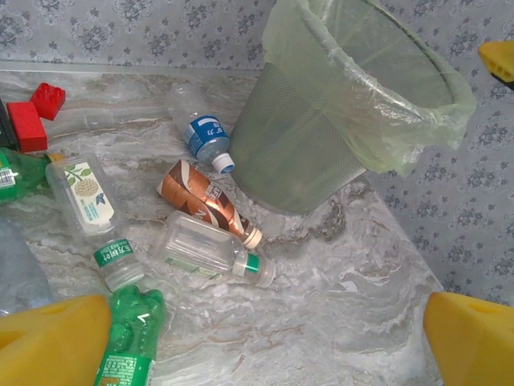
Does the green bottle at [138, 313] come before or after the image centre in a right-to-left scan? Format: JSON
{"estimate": "after"}
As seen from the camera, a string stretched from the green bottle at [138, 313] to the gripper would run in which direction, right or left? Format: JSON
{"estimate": "right"}
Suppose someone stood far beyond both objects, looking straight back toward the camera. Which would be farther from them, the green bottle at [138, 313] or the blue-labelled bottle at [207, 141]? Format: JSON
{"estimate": "the green bottle"}
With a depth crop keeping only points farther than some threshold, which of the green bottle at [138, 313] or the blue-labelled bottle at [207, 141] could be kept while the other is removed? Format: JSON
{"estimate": "the blue-labelled bottle"}
